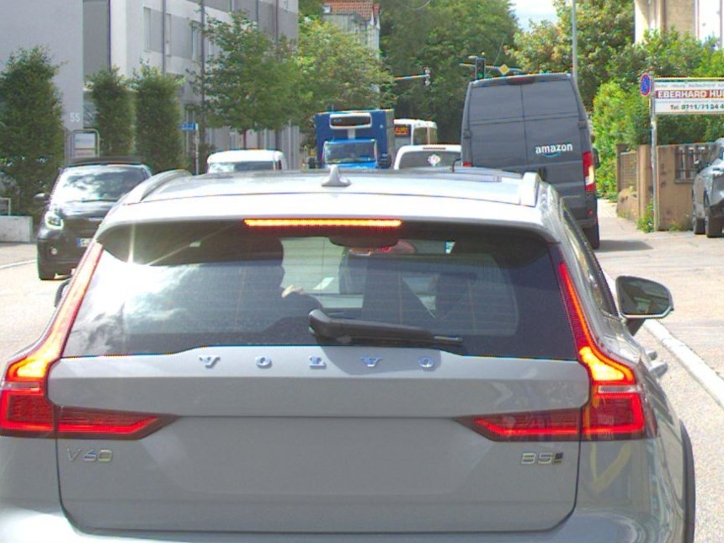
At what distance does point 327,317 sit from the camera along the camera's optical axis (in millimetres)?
8670

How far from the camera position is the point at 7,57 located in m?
56.9

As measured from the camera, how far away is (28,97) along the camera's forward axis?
6340cm

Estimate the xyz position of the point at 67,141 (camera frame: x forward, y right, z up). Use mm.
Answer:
(63111, -6381, 2802)

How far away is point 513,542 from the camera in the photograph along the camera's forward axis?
6612 millimetres

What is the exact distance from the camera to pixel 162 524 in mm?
6668

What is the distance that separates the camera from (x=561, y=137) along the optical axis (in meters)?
43.7

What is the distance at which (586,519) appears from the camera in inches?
262

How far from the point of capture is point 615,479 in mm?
6657

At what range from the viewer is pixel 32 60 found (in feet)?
218
